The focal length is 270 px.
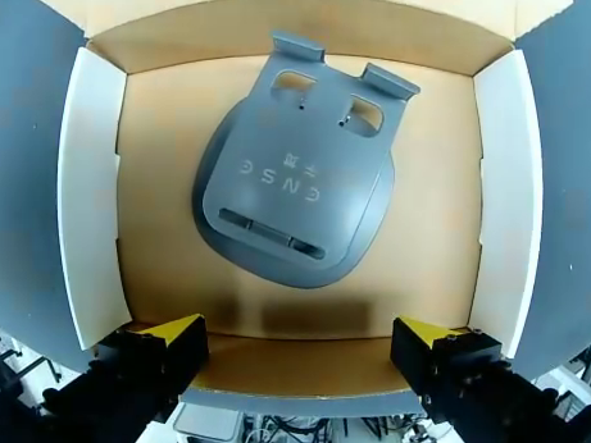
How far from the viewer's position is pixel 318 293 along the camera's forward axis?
0.382ft

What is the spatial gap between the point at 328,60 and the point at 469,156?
80mm

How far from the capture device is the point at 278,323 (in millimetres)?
118

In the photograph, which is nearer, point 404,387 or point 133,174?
point 404,387

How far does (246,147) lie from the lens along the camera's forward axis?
8.9 cm

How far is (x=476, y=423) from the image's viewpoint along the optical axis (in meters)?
0.040

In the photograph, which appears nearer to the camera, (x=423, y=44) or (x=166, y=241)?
(x=423, y=44)

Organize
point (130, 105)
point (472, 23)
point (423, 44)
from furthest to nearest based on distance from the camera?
point (130, 105), point (423, 44), point (472, 23)

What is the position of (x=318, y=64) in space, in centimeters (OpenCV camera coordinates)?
(0.8, -5.7, 8.6)

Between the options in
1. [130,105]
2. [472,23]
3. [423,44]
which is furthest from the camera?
[130,105]

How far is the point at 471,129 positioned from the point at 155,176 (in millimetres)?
152

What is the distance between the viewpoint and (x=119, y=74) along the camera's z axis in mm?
104

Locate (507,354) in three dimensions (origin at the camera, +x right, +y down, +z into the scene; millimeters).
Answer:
(89, 56, 78)

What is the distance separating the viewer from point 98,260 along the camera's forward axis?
0.103 meters

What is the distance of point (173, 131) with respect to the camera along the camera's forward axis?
11.0 centimetres

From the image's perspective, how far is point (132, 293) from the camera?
12.0 cm

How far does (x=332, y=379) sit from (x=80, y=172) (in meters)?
0.141

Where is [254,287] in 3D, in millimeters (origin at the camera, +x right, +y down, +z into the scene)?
(-18, 29, 117)

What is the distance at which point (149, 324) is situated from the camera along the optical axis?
0.121 metres

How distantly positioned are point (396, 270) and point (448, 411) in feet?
0.229

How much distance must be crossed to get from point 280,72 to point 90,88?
0.300 ft

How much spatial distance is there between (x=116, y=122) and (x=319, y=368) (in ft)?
0.500
